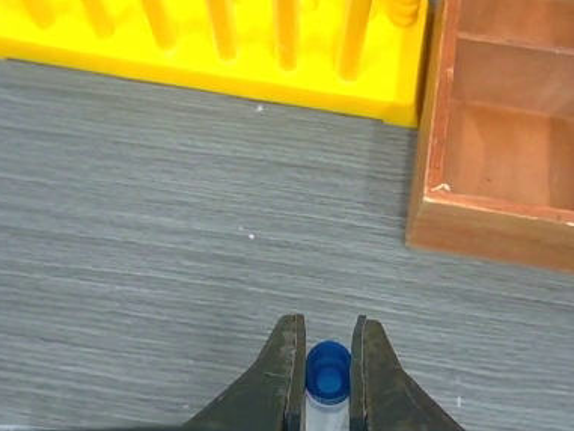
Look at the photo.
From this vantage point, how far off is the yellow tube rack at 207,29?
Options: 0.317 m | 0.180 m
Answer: 0.317 m
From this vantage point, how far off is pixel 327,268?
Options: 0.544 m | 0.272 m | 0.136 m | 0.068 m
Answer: 0.272 m
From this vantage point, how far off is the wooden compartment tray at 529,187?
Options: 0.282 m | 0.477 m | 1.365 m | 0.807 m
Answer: 0.282 m
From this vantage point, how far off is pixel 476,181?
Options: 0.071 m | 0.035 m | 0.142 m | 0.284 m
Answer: 0.284 m
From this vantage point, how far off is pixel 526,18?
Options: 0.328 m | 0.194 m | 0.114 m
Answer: 0.328 m
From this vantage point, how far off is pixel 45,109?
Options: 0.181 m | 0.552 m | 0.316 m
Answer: 0.316 m
